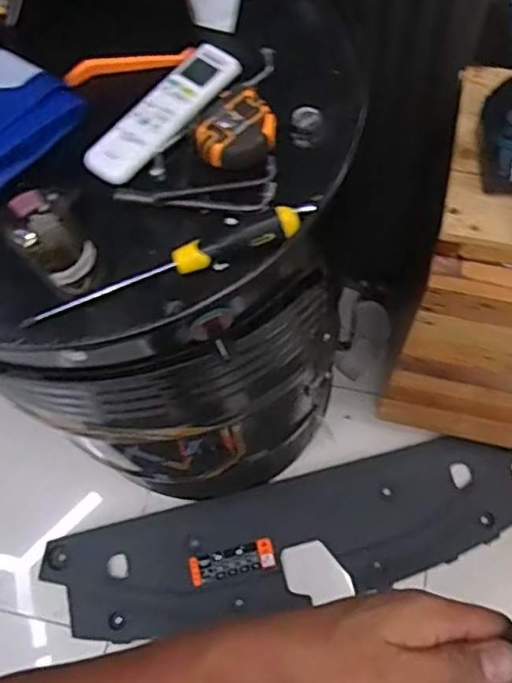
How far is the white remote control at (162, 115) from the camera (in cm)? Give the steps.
Edges: (98, 176), (228, 53)
Real span across the line of sight ≈ 17.4 cm
Span in pixels = √((228 − 98)² + (176 − 53)²) = 179 px
Focal length ≈ 620 px
Depth = focal length × real span / span in pixels = 620 × 17.4 / 179 = 60.3 cm
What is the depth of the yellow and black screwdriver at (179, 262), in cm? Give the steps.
Edges: (25, 327), (316, 210)
Real span across the line of sight ≈ 27.6 cm
Span in pixels = √((316 − 25)² + (327 − 210)²) = 314 px
Depth = focal length × real span / span in pixels = 620 × 27.6 / 314 = 54.5 cm
